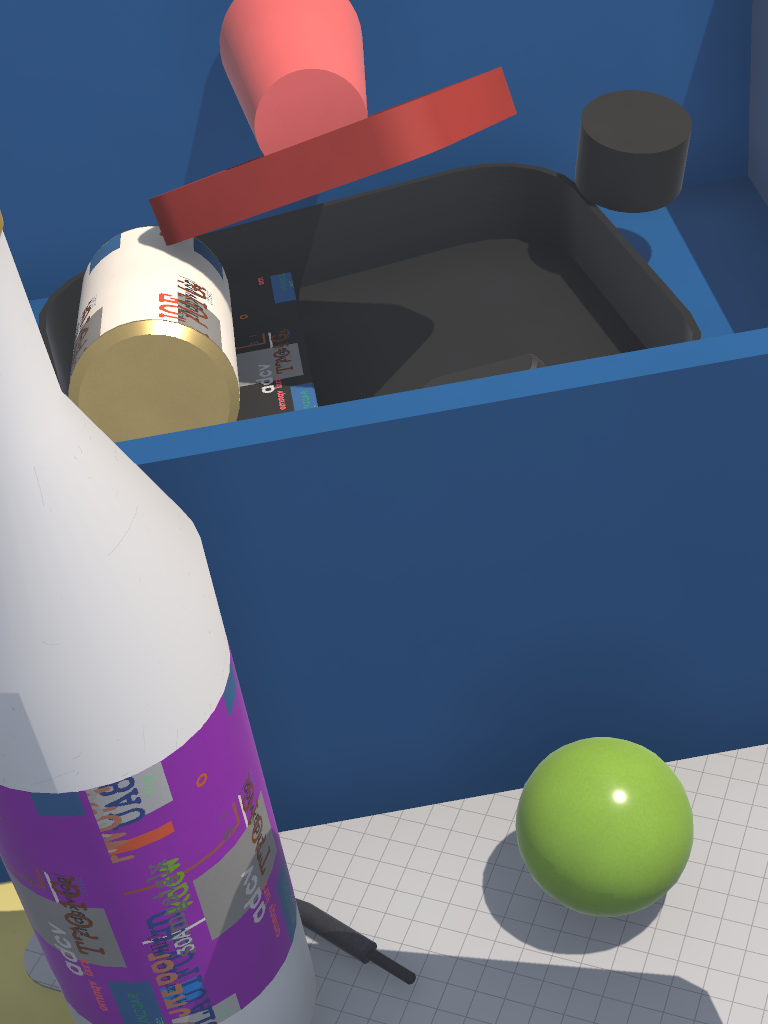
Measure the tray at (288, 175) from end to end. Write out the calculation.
Actual size ≈ 15.8 cm
Edge pixels: (158, 224), (509, 93)
Size in pixels = sqrt((509 - 158)^2 + (224 - 93)^2) = 375 px
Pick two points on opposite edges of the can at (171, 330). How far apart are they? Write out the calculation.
Actual size ≈ 6.7 cm
Edge pixels: (75, 340), (232, 324)
Size in pixels = sqrt((232 - 75)^2 + (340 - 324)^2) = 158 px
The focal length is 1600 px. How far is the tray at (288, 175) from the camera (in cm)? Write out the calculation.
Depth = focal length * actual size / size in pixels = 1600 * 15.8 / 375 = 67.4 cm
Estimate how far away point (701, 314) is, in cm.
77.0
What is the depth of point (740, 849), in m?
0.53
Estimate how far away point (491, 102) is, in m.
0.66
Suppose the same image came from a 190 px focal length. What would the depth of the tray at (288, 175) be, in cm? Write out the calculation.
Depth = focal length * actual size / size in pixels = 190 * 15.8 / 375 = 8.0 cm
